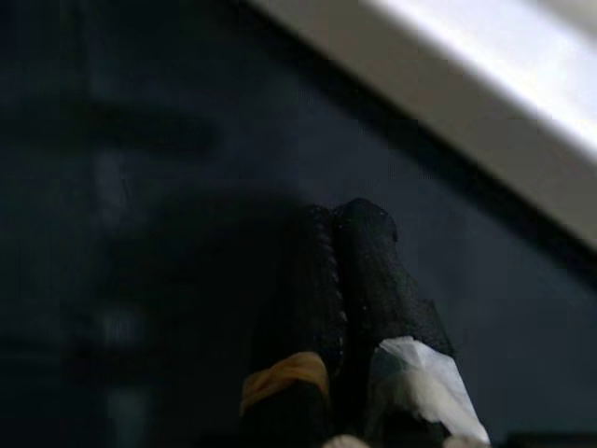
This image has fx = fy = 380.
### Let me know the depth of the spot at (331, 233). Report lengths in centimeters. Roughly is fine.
7 centimeters

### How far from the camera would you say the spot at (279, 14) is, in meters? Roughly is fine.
0.10 meters

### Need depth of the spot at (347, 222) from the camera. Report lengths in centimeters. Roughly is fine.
8 centimeters

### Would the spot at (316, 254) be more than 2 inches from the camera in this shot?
Yep

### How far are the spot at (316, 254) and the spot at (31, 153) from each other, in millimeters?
81 millimeters

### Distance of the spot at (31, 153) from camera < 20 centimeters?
Yep

